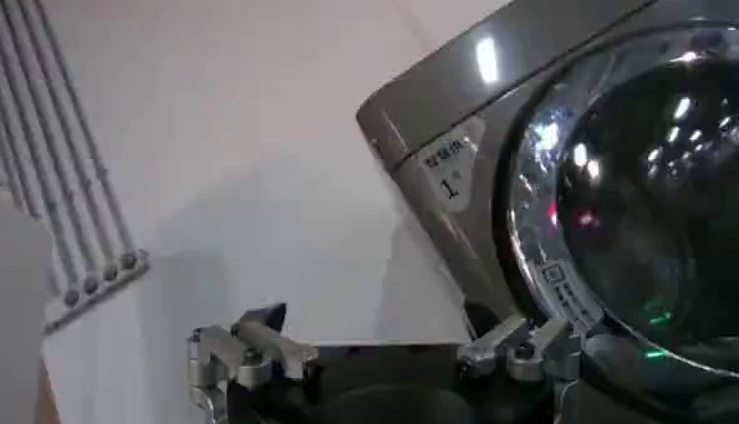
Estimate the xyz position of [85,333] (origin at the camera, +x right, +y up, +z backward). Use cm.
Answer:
(-108.2, -46.4, -152.3)

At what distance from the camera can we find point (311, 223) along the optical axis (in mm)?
1527

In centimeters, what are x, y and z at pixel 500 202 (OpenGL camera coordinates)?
(20.2, 1.5, -63.7)

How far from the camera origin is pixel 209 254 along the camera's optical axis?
1545 mm

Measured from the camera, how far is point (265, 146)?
5.381ft

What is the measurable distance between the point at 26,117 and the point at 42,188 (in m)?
0.389

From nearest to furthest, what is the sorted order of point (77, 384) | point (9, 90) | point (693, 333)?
point (693, 333)
point (77, 384)
point (9, 90)

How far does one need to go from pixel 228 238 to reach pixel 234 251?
61mm

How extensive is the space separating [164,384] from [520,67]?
1506 mm

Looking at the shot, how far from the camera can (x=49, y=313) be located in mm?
1525

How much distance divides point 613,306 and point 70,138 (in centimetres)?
208.4

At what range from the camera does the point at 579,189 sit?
2.087ft

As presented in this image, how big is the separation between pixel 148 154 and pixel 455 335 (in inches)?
55.78

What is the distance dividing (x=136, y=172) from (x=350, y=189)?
91.5 cm

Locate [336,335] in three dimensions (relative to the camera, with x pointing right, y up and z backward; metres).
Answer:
(-0.115, -0.424, -1.409)

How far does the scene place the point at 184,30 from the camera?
1856 mm

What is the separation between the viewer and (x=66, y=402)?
1473 mm

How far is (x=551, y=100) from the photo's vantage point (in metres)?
0.641

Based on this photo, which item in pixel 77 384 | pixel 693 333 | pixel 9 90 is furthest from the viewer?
pixel 9 90

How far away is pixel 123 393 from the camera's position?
145.1 centimetres

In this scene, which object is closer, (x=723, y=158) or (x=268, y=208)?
(x=723, y=158)

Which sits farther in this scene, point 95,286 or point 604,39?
point 95,286

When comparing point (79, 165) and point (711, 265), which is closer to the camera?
point (711, 265)
